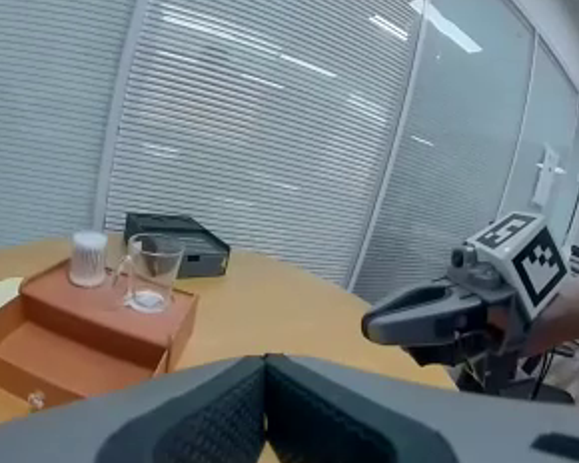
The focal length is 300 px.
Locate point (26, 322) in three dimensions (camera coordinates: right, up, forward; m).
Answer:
(-0.392, -0.150, 0.355)

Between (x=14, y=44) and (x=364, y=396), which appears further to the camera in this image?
(x=14, y=44)

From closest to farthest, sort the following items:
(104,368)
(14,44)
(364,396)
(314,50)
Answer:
(364,396) → (104,368) → (14,44) → (314,50)

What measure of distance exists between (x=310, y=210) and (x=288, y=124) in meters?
0.353

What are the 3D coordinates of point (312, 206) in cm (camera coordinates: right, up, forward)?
(9.3, 9.9, 120.4)

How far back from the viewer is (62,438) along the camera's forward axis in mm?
50

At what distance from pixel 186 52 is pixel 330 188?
73.9cm

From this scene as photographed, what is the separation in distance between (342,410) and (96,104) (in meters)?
1.025

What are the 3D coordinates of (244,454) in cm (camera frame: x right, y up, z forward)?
(-1.3, -7.3, 8.7)

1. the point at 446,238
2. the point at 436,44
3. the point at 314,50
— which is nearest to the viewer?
the point at 314,50

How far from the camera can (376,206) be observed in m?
1.324

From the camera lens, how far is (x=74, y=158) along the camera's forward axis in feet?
2.610

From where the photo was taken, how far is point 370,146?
4.000 feet

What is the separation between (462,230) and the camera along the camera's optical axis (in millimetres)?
1680

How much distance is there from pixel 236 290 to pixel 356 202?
75.3 centimetres

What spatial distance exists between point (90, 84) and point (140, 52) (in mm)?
188

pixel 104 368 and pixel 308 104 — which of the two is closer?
pixel 104 368

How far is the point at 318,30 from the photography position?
0.965 metres

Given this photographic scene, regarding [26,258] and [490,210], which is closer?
[26,258]

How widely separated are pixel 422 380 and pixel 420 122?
112.9cm

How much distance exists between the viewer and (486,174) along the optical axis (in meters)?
1.623

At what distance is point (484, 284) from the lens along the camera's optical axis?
0.251m

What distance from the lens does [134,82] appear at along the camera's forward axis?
79.4cm
